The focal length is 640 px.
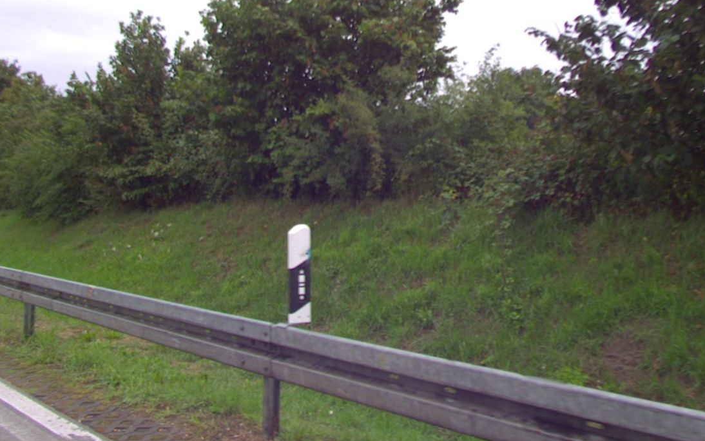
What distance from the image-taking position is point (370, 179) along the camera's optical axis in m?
9.84

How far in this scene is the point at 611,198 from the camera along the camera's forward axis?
715 centimetres

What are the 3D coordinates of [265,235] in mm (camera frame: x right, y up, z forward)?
(-1350, -209, 9960)

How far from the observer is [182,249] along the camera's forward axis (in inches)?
426

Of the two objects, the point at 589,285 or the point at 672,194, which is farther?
the point at 672,194

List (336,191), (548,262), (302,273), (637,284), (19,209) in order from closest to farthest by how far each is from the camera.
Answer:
(637,284) < (548,262) < (302,273) < (336,191) < (19,209)

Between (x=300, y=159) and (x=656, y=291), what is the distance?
507 centimetres

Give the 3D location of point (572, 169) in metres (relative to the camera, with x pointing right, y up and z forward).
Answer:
(2.60, 0.58, 7.58)

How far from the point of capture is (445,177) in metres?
8.90

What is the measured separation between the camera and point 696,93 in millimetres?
5809

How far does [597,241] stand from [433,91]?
166 inches

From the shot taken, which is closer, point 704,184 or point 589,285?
point 589,285

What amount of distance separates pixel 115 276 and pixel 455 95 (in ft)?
21.0

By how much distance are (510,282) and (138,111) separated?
31.8ft

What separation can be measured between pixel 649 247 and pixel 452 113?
393cm

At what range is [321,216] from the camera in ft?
32.3

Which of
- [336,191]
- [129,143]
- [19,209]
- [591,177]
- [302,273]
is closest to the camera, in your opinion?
[591,177]

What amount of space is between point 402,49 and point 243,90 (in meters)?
2.77

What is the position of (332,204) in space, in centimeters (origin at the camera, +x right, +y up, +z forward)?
(-32, 26, 1010)

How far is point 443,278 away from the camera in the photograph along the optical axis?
22.9ft

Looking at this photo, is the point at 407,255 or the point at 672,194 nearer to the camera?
the point at 672,194

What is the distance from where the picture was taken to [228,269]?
9.48 meters

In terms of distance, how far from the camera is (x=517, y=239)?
23.3 feet
